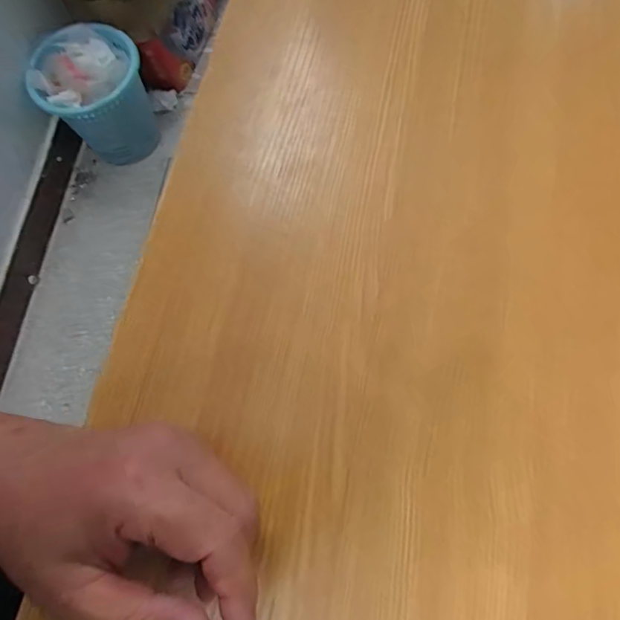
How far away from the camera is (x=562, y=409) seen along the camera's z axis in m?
0.249

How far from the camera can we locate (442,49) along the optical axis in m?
0.332

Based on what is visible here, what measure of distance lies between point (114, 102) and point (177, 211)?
0.955 metres

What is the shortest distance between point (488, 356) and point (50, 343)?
1.150 metres

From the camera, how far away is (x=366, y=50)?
331mm

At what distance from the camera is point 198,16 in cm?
137.4

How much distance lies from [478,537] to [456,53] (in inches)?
12.39

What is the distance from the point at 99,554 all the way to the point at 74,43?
4.355 ft

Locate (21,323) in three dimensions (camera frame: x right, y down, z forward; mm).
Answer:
(-719, 32, 1156)

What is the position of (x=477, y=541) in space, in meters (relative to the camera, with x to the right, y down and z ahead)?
(0.084, 0.116, 0.232)

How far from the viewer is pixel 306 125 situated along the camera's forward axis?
0.320 meters

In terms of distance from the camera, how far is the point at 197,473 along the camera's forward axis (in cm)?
20.1

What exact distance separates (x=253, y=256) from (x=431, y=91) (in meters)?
0.168

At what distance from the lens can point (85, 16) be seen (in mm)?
1214

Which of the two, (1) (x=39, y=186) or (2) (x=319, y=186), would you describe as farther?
(1) (x=39, y=186)

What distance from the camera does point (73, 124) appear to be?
3.781 ft

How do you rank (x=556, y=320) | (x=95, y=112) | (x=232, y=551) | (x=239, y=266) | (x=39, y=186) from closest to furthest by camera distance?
1. (x=232, y=551)
2. (x=556, y=320)
3. (x=239, y=266)
4. (x=95, y=112)
5. (x=39, y=186)

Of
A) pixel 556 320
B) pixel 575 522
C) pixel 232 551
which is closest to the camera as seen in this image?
pixel 232 551

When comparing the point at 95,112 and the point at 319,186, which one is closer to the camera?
the point at 319,186

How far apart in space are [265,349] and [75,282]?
1069 mm

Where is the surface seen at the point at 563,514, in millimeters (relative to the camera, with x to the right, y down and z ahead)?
(127, 102, 233)

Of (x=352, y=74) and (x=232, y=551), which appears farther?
(x=352, y=74)

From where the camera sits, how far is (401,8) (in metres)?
0.347
